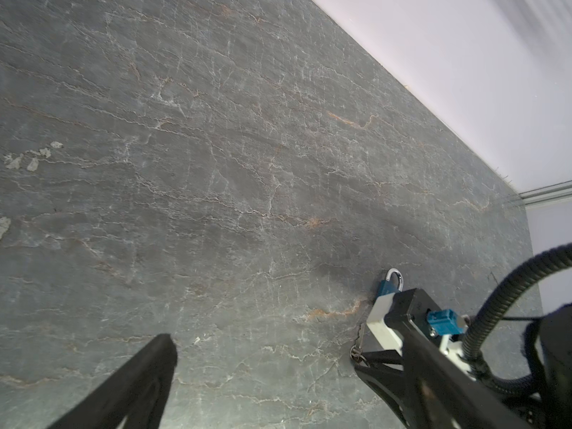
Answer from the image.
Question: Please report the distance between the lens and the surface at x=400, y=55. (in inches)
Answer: Around 19.3 in.

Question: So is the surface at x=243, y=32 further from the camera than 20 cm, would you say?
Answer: yes

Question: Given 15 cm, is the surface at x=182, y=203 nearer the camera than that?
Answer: no

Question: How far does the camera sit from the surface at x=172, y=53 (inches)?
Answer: Approximately 10.4 in.

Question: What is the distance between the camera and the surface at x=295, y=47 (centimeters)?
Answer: It's roughly 36.6 cm from the lens.

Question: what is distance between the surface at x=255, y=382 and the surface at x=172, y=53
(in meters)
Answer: It comes to 0.330 m.

